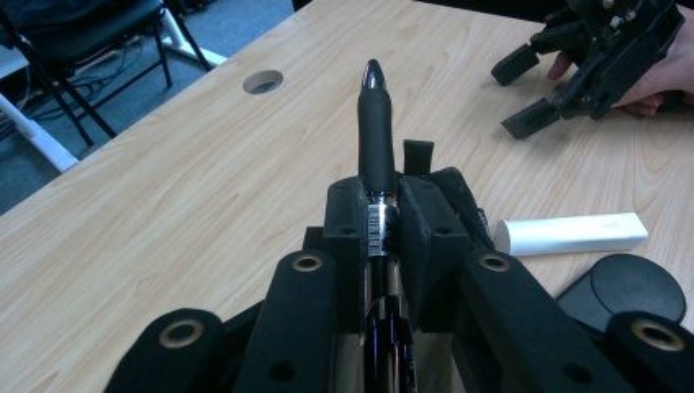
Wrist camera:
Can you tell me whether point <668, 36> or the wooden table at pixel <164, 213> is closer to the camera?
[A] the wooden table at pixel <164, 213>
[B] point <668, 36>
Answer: B
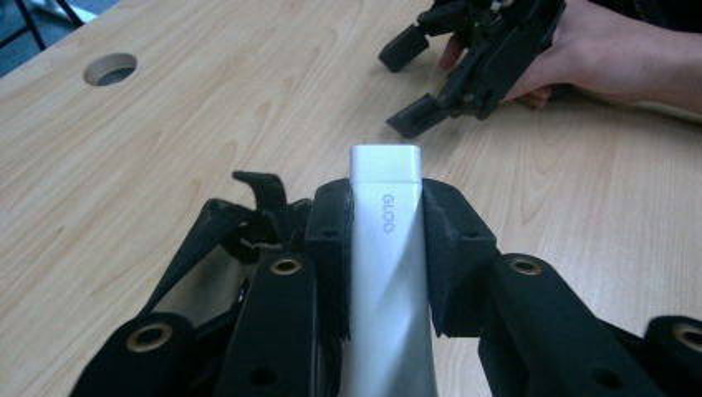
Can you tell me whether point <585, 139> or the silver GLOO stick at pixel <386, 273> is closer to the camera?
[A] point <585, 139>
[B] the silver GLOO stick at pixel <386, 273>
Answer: B
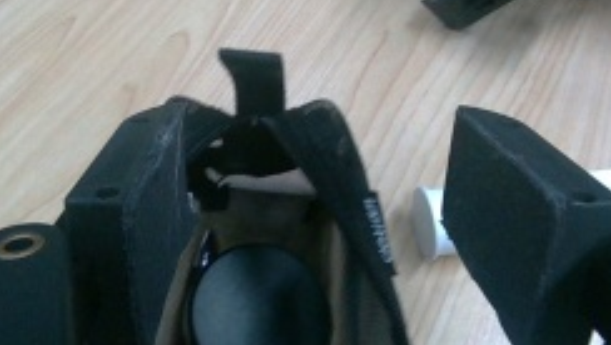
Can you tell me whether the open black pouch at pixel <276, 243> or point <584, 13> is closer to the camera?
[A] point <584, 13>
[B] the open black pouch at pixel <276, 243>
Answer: B
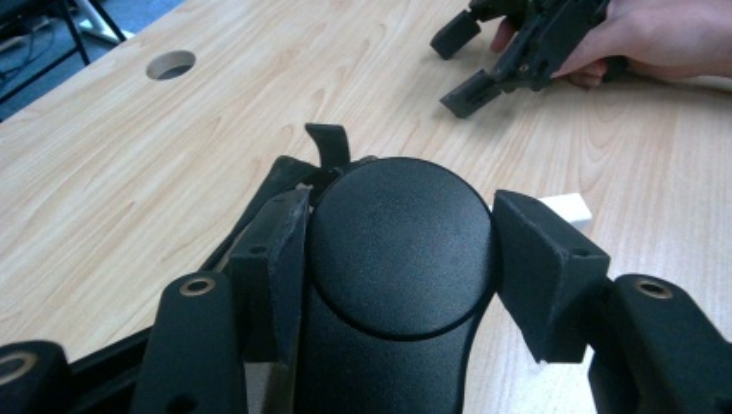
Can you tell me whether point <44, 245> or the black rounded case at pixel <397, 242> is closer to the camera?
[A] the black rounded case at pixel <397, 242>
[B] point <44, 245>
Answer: A
